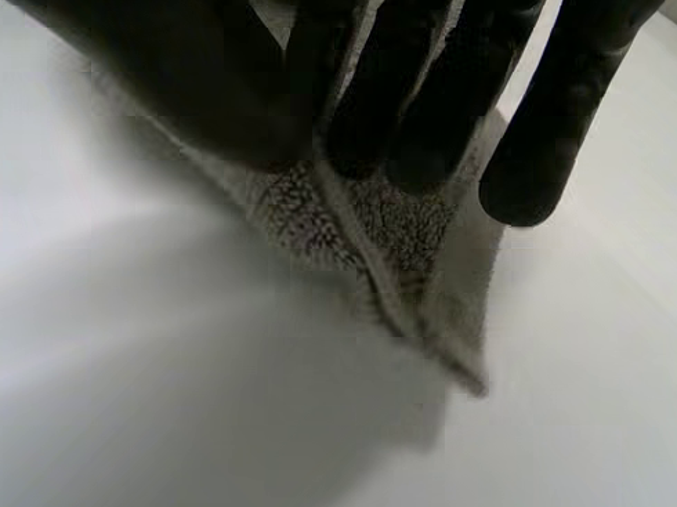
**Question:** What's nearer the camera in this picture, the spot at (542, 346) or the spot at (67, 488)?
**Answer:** The spot at (67, 488)

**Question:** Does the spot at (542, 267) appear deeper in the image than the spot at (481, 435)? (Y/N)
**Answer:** Y

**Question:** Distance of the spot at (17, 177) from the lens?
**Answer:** About 22.5 cm

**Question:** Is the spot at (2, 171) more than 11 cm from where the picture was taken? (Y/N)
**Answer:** Y

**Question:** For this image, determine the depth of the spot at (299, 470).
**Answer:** About 19.0 cm

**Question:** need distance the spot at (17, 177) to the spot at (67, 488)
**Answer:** About 12.7 cm

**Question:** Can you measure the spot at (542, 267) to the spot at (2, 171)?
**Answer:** About 24.6 cm

